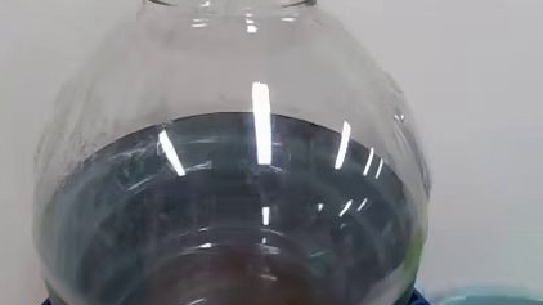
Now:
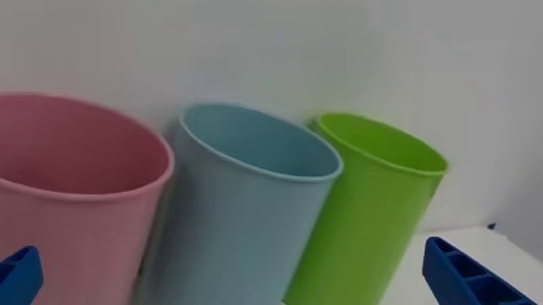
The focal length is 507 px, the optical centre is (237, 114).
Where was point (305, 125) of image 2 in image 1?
out of view
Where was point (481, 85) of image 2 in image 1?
out of view
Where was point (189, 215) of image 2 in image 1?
out of view
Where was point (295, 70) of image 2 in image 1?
out of view
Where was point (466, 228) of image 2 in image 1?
out of view
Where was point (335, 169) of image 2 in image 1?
out of view
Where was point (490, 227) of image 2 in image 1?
out of view
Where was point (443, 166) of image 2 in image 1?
out of view
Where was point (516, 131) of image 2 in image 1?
out of view
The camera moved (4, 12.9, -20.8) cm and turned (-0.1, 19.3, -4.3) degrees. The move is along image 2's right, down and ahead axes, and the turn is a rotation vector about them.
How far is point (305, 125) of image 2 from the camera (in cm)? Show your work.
Match in image 1: out of view, so can't triangulate
Depth: about 63.5 cm
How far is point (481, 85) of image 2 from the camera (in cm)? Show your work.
Match in image 1: out of view, so can't triangulate
Depth: about 79.2 cm
